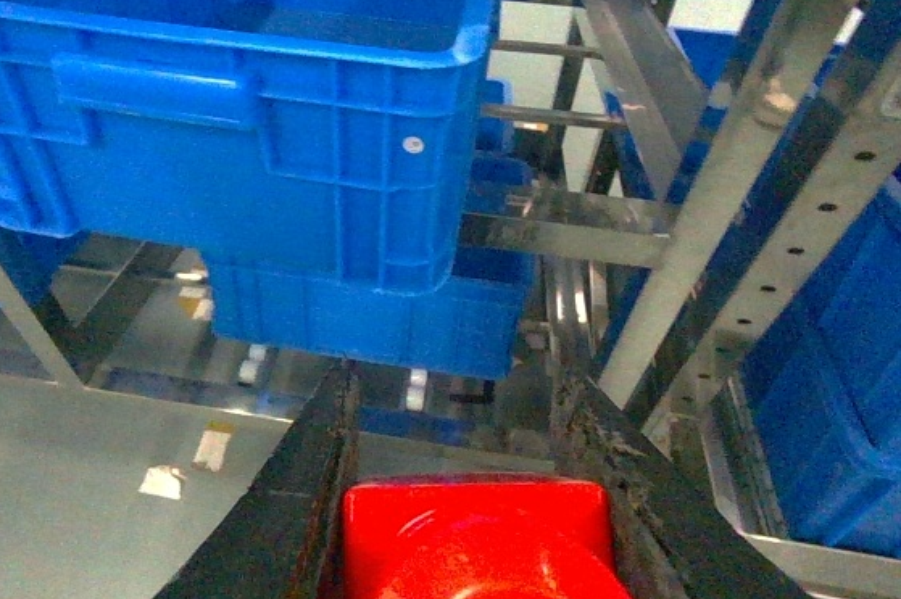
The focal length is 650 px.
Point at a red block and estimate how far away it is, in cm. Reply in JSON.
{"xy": [474, 541], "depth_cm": 6.9}
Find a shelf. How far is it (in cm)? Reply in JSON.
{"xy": [772, 142], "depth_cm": 42.8}
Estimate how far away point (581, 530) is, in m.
0.08
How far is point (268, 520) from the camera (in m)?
0.07
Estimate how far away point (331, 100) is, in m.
0.32
